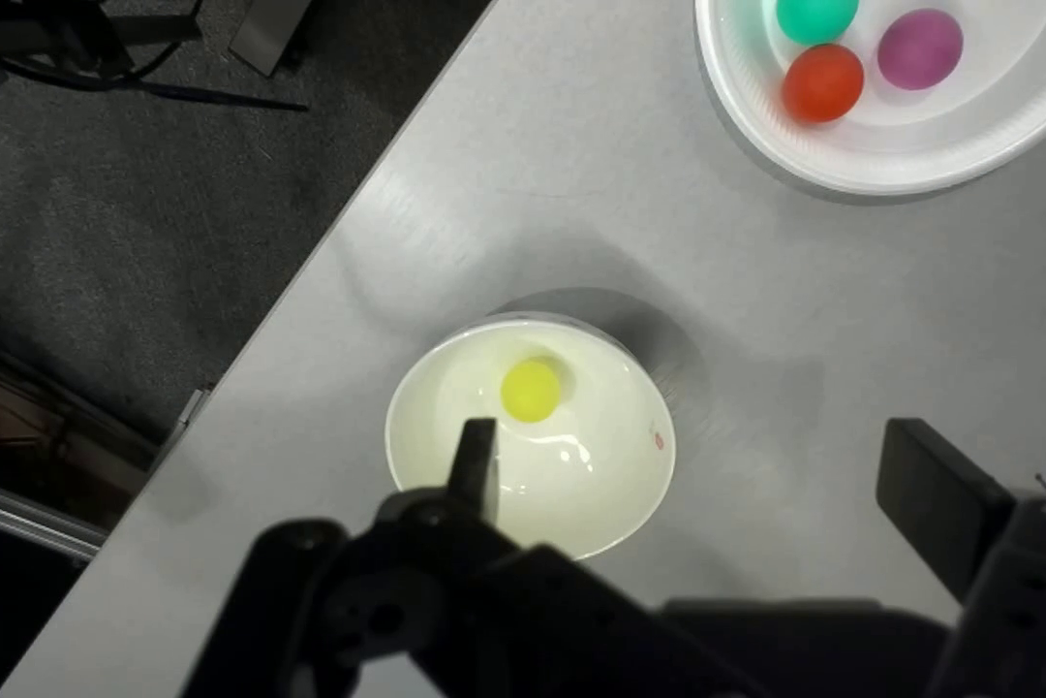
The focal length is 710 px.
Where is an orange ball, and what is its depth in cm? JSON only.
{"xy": [822, 85], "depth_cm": 36.7}
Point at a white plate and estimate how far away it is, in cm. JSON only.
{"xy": [917, 142], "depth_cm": 39.7}
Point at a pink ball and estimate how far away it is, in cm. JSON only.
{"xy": [921, 42], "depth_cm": 35.0}
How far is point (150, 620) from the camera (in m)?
0.627
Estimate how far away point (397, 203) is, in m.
0.442
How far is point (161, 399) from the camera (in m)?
1.404
